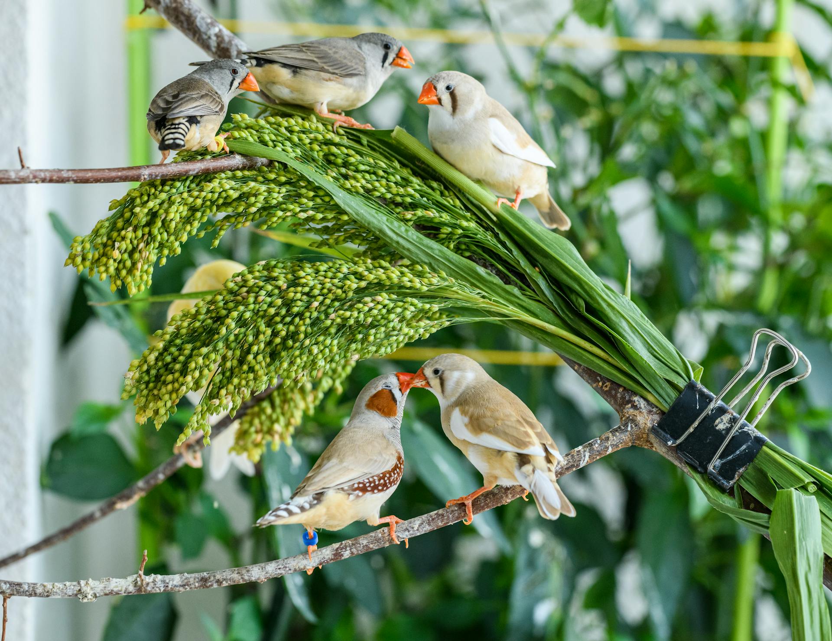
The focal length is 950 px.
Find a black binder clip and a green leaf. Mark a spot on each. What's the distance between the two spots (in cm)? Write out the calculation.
Black binder clip: at (720, 421), depth: about 44.4 cm
Green leaf: at (458, 269), depth: about 45.7 cm
Offset in the image plane: about 14.2 cm
Depth offset = 45.7 - 44.4 = 1.3 cm
Total distance = sqrt(offset in the image plane^2 + depth offset^2) = sqrt(14.2^2 + 1.3^2) = 14.3 cm
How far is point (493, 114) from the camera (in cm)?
47.8
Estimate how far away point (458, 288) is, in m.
0.45
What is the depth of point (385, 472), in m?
0.42
